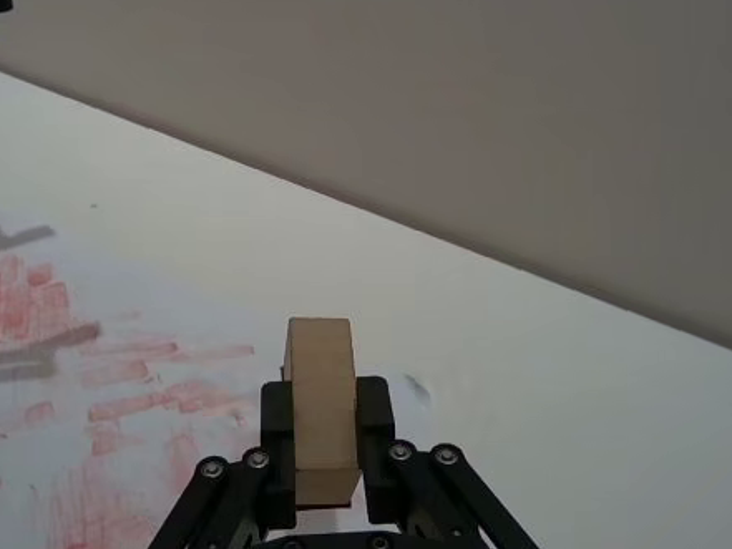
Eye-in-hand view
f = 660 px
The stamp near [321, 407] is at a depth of 6.5 inches.
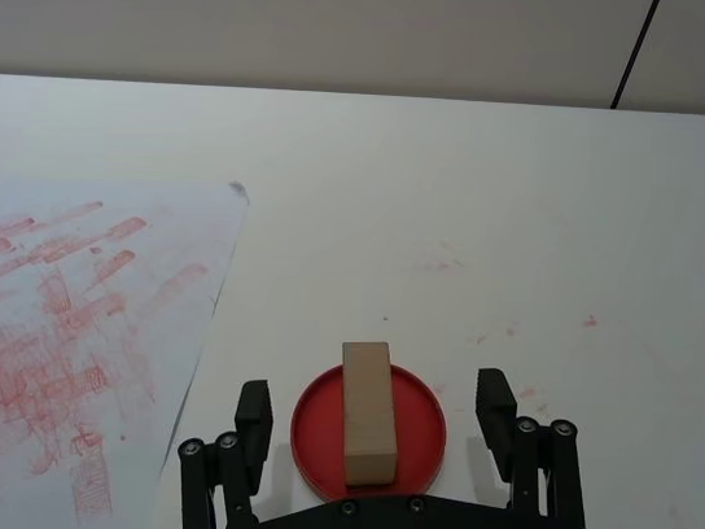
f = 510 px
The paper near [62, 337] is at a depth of 10.0 inches.
